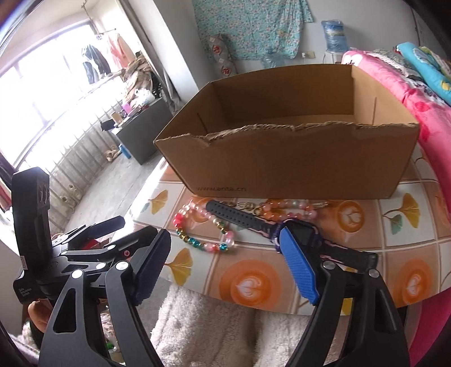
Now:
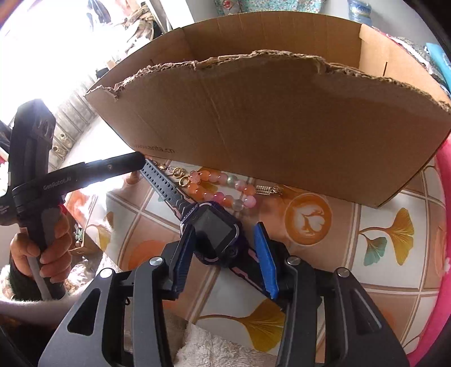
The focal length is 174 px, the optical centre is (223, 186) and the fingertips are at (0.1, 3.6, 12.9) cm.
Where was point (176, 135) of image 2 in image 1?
[255, 175]
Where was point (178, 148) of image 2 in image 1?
[252, 185]
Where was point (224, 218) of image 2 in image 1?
[306, 225]
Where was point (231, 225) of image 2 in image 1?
[312, 228]
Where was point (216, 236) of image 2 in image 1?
[303, 237]
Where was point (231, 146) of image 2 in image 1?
[299, 178]
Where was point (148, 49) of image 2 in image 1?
[194, 104]
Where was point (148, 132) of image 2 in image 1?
[227, 175]
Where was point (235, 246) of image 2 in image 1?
[319, 239]
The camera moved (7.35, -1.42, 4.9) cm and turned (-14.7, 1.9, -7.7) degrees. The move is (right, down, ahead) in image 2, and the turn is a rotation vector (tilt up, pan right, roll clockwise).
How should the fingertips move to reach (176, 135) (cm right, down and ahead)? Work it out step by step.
Match in image 1: (255, 175)
Lens distortion: small
With the camera's turn undone = (255, 175) rotated by (14.7, -1.9, 7.7) degrees = (255, 133)
Disparity in x = 255 - 176 = 79 px
Pixels from centre = 255 - 223 = 32 px
Depth = (focal length × move right - pixels from centre × move ahead) / disparity = (174 × 7.35 - 32 × 4.9) / 79 = (1278.9 - 156.8) / 79 = 1122.1 / 79 = 14.2 cm
Right of the camera ≈ -4.1 cm
Down from the camera ≈ -4.4 cm
Offset = (right, down, depth) - fingertips = (-4.1, -4.4, 14.2) - (0.1, 3.6, 12.9) = (-4.2, -8.0, 1.3) cm
Would closing now pinch that exact spot? no
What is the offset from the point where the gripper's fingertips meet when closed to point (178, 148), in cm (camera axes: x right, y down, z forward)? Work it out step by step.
Match in image 1: (252, 185)
Lens distortion: small
With the camera's turn undone = (252, 185) rotated by (14.7, -1.9, 7.7) degrees = (250, 143)
Disparity in x = 250 - 178 = 72 px
Pixels from centre = 250 - 223 = 27 px
Depth = (focal length × move right - pixels from centre × move ahead) / disparity = (174 × 7.35 - 27 × 4.9) / 72 = (1278.9 - 132.3) / 72 = 1146.6 / 72 = 15.9 cm
Right of the camera ≈ -4.4 cm
Down from the camera ≈ -3.7 cm
Offset = (right, down, depth) - fingertips = (-4.4, -3.7, 15.9) - (0.1, 3.6, 12.9) = (-4.5, -7.3, 3.0) cm
Would closing now pinch that exact spot? no
